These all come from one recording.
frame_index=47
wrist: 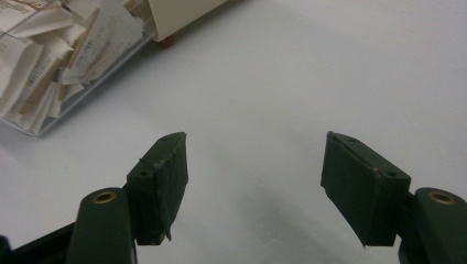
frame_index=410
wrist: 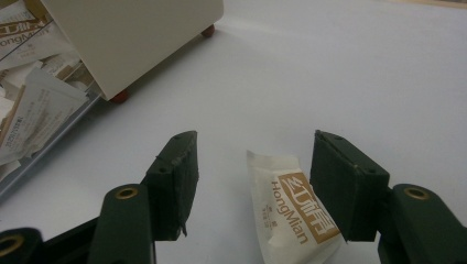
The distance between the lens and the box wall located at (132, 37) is 18 cm.
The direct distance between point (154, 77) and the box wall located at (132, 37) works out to 5 cm.
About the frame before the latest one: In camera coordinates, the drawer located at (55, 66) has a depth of 15 cm.
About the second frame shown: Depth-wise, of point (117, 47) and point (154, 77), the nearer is point (117, 47).
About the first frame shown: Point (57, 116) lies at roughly 17 cm from the camera.
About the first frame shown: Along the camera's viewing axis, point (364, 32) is 23 cm out.
